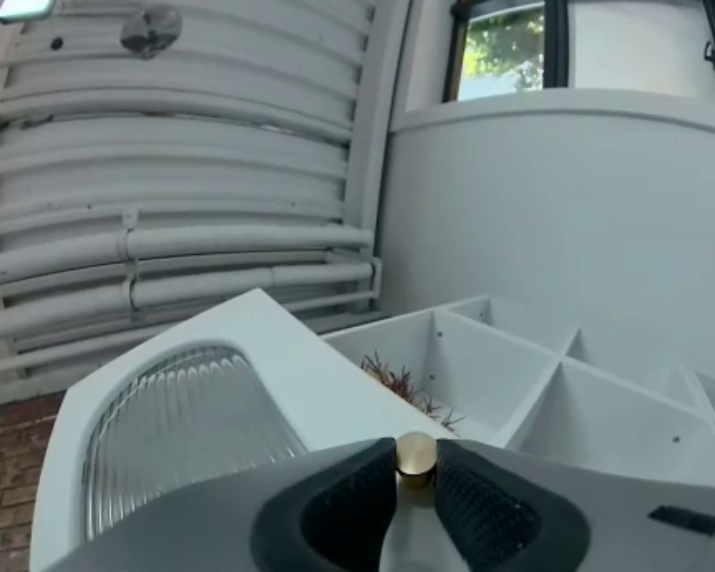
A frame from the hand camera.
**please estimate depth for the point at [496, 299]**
~74.7 centimetres.

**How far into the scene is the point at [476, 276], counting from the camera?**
~96.7 centimetres.

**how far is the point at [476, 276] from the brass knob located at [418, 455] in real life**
~100.1 centimetres.

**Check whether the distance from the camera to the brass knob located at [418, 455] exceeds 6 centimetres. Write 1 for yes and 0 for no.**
1

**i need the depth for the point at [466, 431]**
~48.8 centimetres.

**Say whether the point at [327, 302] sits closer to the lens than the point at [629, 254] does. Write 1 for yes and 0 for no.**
0

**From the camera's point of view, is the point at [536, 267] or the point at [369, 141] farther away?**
The point at [369, 141].

